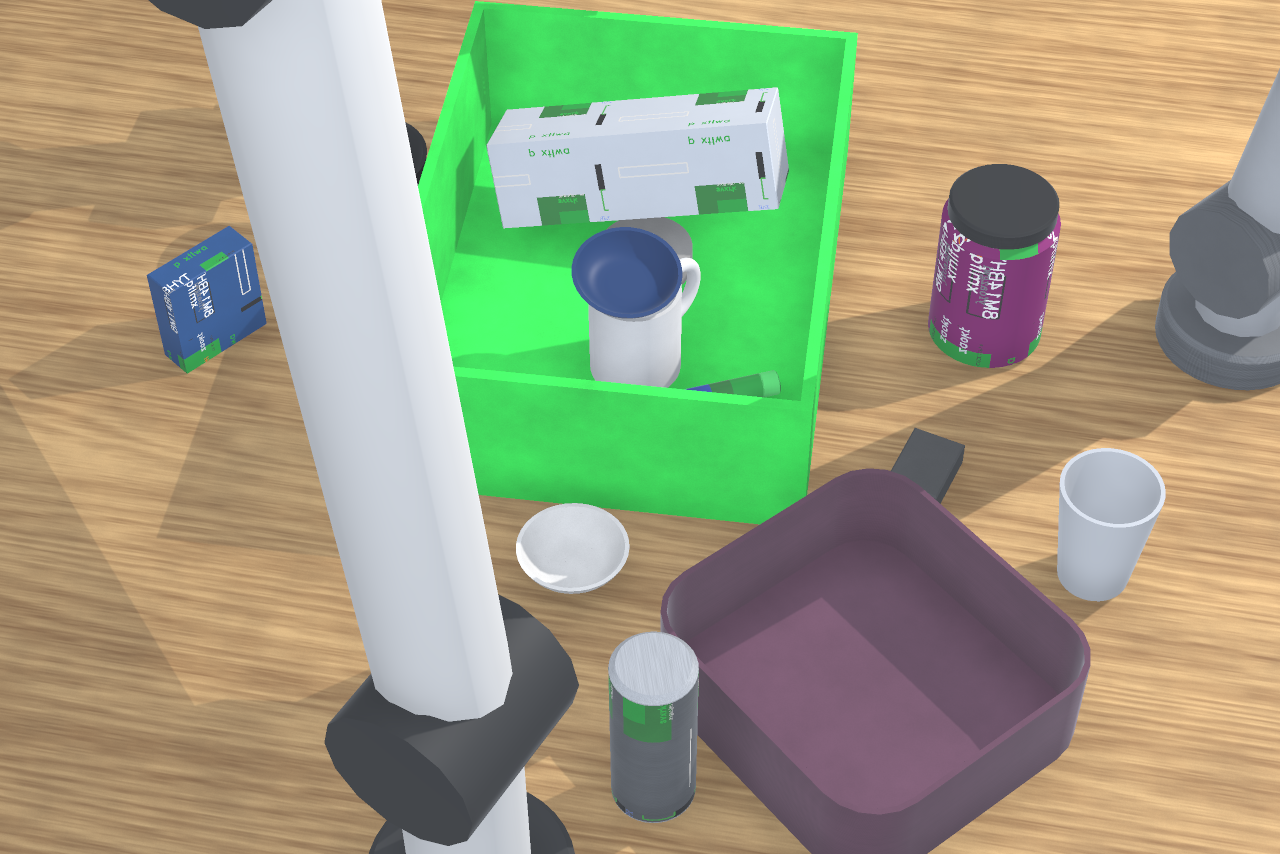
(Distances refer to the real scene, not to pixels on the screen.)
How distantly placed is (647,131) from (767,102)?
9.4cm

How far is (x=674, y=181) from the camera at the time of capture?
1680 mm

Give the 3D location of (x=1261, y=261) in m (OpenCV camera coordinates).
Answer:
(0.427, -0.114, 1.540)

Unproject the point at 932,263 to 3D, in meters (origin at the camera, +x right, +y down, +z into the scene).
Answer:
(0.226, -0.126, 1.730)

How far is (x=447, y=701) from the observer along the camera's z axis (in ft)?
3.78

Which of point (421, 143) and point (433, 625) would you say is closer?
point (433, 625)

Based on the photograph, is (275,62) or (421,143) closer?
(275,62)

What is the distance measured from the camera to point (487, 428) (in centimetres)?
152.1

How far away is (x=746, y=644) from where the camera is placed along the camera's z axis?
1482 mm

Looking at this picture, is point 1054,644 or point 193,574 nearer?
point 1054,644

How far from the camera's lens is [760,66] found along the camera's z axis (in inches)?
69.13

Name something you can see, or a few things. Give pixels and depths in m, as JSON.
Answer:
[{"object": "jar", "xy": [994, 265], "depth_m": 1.571}, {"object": "block", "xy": [930, 462], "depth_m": 1.565}]

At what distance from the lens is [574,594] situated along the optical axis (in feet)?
4.97

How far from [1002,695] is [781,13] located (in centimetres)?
72.9

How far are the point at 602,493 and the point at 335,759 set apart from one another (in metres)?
0.39

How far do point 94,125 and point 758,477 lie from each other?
68.1 cm

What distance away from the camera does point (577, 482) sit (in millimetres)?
1549

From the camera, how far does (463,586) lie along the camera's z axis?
110.5 cm
